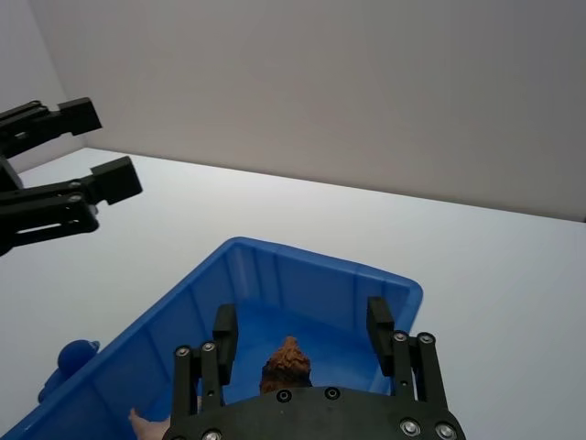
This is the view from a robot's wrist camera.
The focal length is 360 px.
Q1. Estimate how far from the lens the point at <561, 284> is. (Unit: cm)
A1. Estimated at 34.8 cm.

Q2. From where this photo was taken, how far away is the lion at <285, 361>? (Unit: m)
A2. Roughly 0.217 m.

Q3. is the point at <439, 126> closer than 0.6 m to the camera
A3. yes

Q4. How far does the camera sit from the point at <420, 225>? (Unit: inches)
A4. Around 17.8 in.

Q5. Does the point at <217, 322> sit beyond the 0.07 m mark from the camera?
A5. yes

